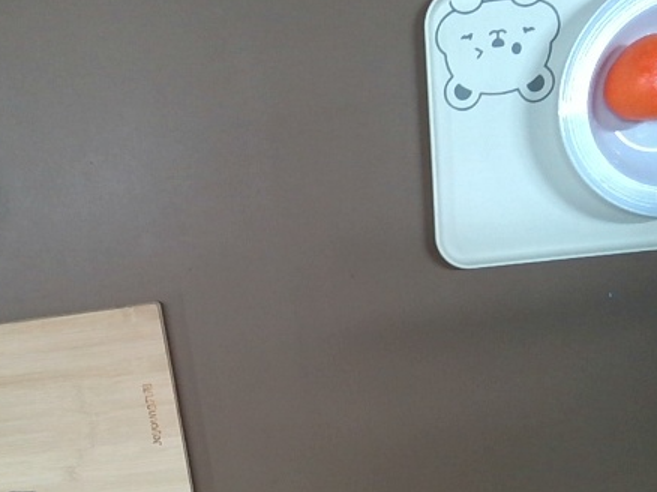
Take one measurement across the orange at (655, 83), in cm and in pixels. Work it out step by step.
Real size ≈ 7.3 cm
Opposite edges: (655, 33), (655, 119)
Size in pixels = 119 - 33 = 86 px
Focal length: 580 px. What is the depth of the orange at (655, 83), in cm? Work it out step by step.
Depth = focal length * real size / size in pixels = 580 * 7.3 / 86 = 49.2 cm
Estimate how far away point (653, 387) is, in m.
0.60
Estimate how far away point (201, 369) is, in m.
0.62
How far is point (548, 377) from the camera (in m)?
0.61
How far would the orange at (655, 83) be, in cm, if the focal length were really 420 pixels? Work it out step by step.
Depth = focal length * real size / size in pixels = 420 * 7.3 / 86 = 35.7 cm
